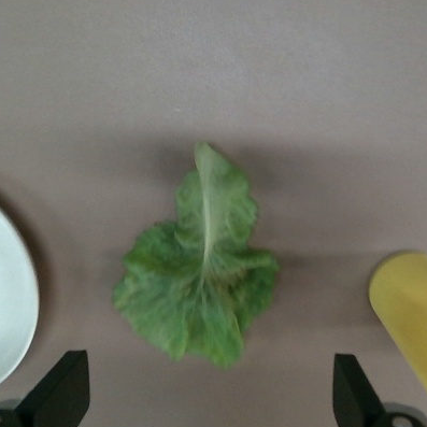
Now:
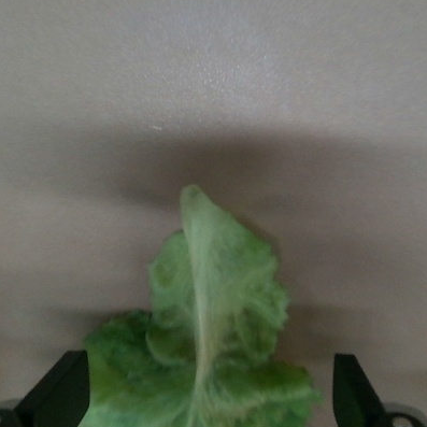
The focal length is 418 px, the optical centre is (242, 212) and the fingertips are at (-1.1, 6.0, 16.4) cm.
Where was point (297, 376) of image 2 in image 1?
[263, 253]
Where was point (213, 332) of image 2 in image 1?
[213, 224]
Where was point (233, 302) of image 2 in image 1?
[224, 207]
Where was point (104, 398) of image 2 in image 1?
[150, 269]
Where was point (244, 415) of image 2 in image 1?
[233, 283]
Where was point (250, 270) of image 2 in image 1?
[233, 188]
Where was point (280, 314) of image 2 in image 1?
[252, 216]
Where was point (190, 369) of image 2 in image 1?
[201, 251]
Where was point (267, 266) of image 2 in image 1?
[243, 186]
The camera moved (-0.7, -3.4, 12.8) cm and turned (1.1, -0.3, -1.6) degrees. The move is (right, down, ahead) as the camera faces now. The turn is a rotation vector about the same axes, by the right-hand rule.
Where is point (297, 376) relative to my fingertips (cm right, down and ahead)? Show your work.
Match in image 1: (263, 253)
Lens distortion: small
With the camera's turn undone = (263, 253) rotated by (-1.1, 0.3, 1.6) degrees = (264, 262)
Shift in y = 262 - 376 = -114 px
Pixels from centre = 262 - 212 = 50 px
Depth = (focal length · move down - pixels from centre · move ahead) / shift = (418 · (-3.4) - 50 · 12.8) / (-114) = (-1421.2 - 640) / (-114) = -2061.2 / (-114) = 18.1 cm
Right of the camera = (x - centre x) · depth / focal length = (297 - 242) · 18.1 / 418 = 2.4 cm
Down from the camera = (y - centre y) · depth / focal length = (376 - 212) · 18.1 / 418 = 7.1 cm
Offset = (right, down, depth) - fingertips = (2.4, 7.1, 18.1) - (-1.1, 6.0, 16.4) = (3.5, 1.1, 1.7) cm
Would closing now pinch that exact spot? no
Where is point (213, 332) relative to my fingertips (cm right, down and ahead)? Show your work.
Match in image 1: (213, 224)
Lens distortion: small
With the camera's turn undone = (213, 224) rotated by (-1.1, 0.3, 1.6) degrees = (215, 231)
Shift in y = 231 - 332 = -101 px
Pixels from centre = 231 - 212 = 19 px
Depth = (focal length · move down - pixels from centre · move ahead) / shift = (418 · (-3.4) - 19 · 12.8) / (-101) = (-1421.2 - 243.2) / (-101) = -1664.4 / (-101) = 16.5 cm
Right of the camera = (x - centre x) · depth / focal length = (213 - 242) · 16.5 / 418 = -1.1 cm
Down from the camera = (y - centre y) · depth / focal length = (332 - 212) · 16.5 / 418 = 4.7 cm
Offset = (right, down, depth) - fingertips = (-1.1, 4.7, 16.5) - (-1.1, 6.0, 16.4) = (0.0, -1.3, 0.1) cm
Would closing now pinch that exact spot? maybe
